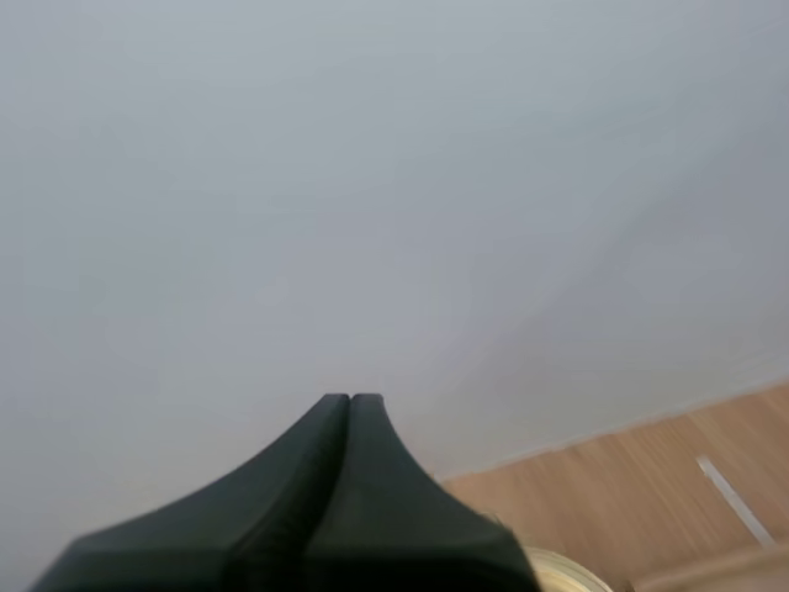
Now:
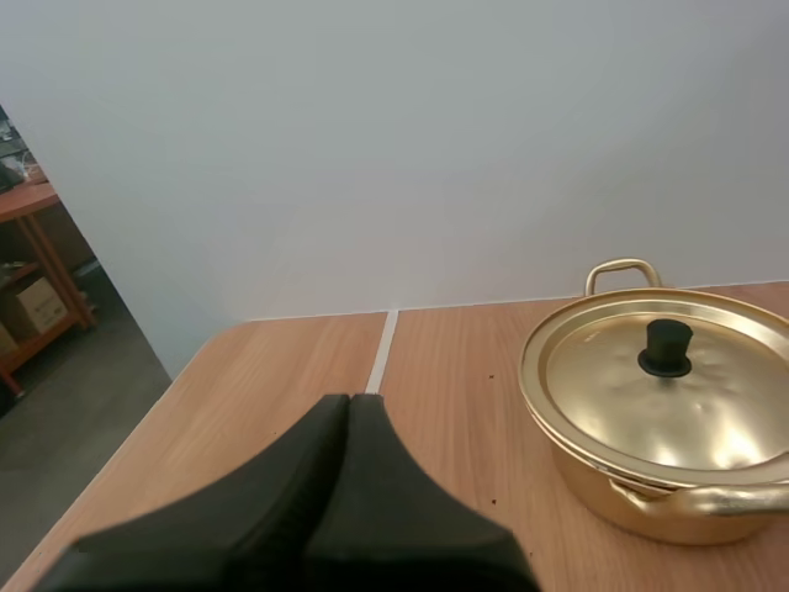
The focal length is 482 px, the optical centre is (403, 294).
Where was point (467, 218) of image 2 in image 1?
hidden
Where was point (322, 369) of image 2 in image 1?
out of view
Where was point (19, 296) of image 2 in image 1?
out of view
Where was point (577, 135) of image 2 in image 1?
[414, 377]
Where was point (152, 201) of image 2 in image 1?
out of view
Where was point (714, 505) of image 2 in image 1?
out of view
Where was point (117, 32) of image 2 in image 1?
out of view
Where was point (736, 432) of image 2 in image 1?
out of view
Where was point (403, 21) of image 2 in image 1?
[210, 328]
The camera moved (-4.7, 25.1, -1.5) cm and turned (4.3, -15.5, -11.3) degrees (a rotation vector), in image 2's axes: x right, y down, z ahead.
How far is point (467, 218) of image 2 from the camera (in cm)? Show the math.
Same point in image 1: hidden, so can't triangulate
Depth ≈ 46.6 cm
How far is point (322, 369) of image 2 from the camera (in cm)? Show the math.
Same point in image 1: out of view, so can't triangulate
Depth ≈ 46.7 cm
